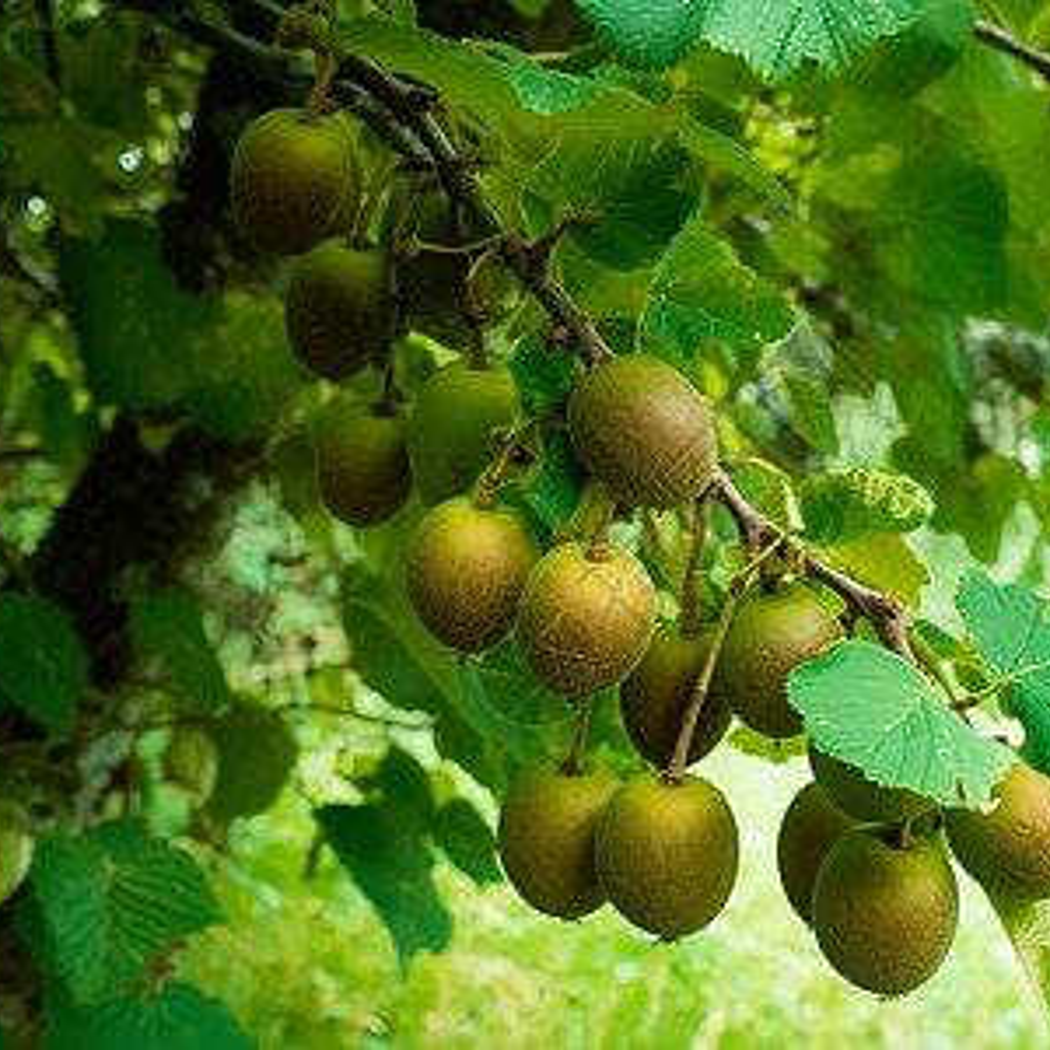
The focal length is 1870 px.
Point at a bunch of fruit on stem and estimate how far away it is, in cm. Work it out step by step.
Position in the image: (617, 607)
Endpoints: (232, 166), (932, 971)
Size in the image = sqrt((932 - 232)**2 + (971 - 166)**2) = 1067 px
Physical size ~ 35.7 cm
Distance from the camera = focal length * physical size / size in the image = 1870 * 35.7 / 1067 = 62.6 cm
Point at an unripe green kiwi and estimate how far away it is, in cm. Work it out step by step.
Position in the image: (670, 855)
Endpoints: (659, 775), (673, 939)
Size in the image = sqrt((673 - 659)**2 + (939 - 775)**2) = 165 px
Physical size ~ 5.5 cm
Distance from the camera = focal length * physical size / size in the image = 1870 * 5.5 / 165 = 62.3 cm
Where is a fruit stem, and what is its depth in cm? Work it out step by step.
Position in the image: (701, 684)
Endpoints: (670, 785), (743, 572)
Size in the image = sqrt((743 - 670)**2 + (785 - 572)**2) = 225 px
Physical size ~ 7.5 cm
Distance from the camera = focal length * physical size / size in the image = 1870 * 7.5 / 225 = 62.3 cm
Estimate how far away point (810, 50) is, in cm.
64.4
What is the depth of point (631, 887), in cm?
61.5
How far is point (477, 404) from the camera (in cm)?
67.8
